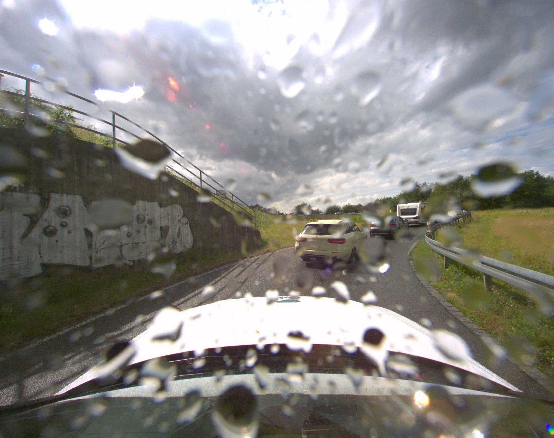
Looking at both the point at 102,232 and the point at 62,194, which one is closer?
the point at 62,194

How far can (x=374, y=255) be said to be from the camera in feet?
27.0

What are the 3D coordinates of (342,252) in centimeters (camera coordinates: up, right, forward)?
(-102, 182, 609)

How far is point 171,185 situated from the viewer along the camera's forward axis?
7.96m

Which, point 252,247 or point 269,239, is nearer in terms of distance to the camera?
point 252,247

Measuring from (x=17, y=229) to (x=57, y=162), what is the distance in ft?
5.49

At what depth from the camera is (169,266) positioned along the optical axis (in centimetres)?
701

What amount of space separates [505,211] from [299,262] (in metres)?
60.8

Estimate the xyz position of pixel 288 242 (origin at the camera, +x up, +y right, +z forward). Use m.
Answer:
(-1.65, 0.50, 13.93)

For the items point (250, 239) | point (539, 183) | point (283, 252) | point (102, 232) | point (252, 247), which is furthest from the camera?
point (539, 183)

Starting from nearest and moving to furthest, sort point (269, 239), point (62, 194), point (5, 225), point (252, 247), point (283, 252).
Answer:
point (5, 225)
point (62, 194)
point (283, 252)
point (252, 247)
point (269, 239)

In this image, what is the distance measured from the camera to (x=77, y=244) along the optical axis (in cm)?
517

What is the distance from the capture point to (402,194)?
75844 millimetres

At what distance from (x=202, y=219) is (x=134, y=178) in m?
3.17

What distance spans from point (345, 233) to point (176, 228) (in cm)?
630

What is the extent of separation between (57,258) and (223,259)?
13.9ft

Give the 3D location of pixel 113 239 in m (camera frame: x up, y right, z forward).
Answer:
(-0.61, -4.82, 5.95)

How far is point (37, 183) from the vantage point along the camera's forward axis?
4.57m

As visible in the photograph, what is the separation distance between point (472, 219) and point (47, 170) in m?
36.5

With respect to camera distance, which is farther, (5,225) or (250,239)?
(250,239)

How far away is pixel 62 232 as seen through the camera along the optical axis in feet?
16.1

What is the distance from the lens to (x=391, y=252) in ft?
29.0

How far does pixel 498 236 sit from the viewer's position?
460 inches
